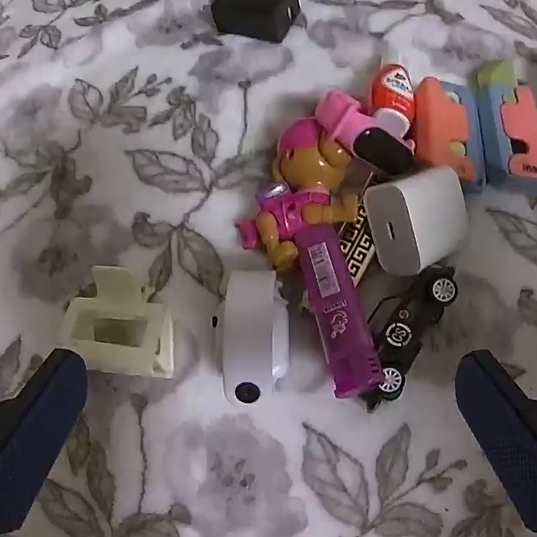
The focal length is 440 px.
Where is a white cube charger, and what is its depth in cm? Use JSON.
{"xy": [418, 216], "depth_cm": 18.1}
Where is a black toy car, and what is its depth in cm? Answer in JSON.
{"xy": [434, 290], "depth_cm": 17.4}
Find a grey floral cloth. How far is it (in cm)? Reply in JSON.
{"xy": [51, 113], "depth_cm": 28.0}
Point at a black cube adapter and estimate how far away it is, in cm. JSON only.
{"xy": [261, 11], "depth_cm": 26.5}
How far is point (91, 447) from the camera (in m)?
0.187
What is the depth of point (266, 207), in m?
0.211
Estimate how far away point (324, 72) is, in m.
0.272
